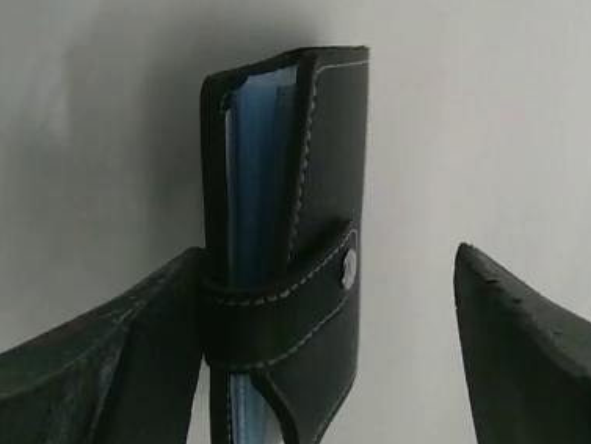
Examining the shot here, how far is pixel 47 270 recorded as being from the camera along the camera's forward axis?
0.157m

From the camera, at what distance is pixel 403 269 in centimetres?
23.6

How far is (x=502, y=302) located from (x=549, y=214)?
0.672ft

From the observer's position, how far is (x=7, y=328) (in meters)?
0.155

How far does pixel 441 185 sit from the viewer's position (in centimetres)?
23.8

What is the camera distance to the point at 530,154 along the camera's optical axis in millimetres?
271

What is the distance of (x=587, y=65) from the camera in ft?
0.928

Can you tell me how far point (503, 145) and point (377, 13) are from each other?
0.305 ft

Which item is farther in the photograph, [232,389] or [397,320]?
[397,320]

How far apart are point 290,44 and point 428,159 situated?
77 millimetres

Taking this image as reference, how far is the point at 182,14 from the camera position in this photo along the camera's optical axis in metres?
0.161

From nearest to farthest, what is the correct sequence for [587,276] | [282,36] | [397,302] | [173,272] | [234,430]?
[173,272]
[234,430]
[282,36]
[397,302]
[587,276]

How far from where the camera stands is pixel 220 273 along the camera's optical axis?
139 millimetres

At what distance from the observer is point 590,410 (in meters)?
0.070

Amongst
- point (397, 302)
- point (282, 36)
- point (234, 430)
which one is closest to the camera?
point (234, 430)

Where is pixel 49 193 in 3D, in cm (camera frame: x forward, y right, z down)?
(15.3, -5.9, -0.7)

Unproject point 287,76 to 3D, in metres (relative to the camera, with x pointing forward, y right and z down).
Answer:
(0.135, -0.002, -0.032)

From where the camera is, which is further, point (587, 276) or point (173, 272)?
point (587, 276)

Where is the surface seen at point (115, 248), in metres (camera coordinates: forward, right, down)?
(0.166, -0.047, 0.007)

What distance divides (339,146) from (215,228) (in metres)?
0.040

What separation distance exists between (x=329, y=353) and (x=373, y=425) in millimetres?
101

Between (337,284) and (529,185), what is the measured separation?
0.157 metres

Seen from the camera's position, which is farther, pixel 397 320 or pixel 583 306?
pixel 583 306
